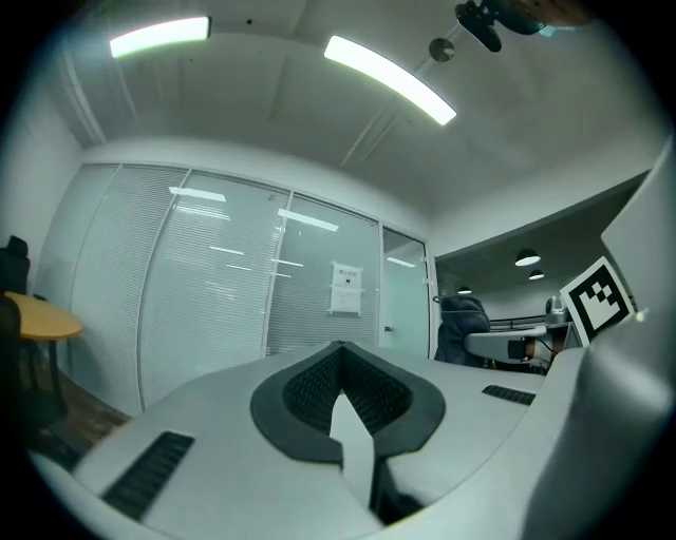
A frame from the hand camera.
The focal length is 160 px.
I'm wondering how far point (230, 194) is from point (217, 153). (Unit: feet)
2.1 ft.
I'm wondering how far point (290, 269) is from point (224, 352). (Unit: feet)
2.9 ft.
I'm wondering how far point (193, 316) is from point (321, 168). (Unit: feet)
6.8 ft.
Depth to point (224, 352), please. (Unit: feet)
3.2 ft.
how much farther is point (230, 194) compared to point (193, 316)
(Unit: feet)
1.1 ft.
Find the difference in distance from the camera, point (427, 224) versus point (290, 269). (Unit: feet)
3.7 ft.
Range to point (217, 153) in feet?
4.2 ft.
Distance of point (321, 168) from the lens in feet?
6.0 ft.
